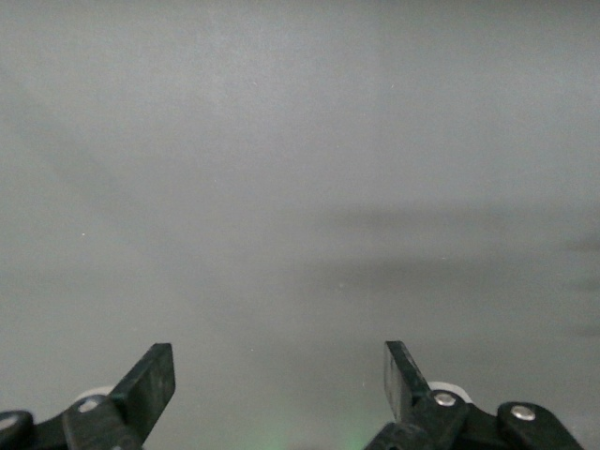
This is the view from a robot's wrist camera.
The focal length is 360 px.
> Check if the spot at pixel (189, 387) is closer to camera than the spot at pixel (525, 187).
nope
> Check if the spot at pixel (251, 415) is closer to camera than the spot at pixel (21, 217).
nope
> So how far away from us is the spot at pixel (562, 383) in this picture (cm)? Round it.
approximately 59 cm
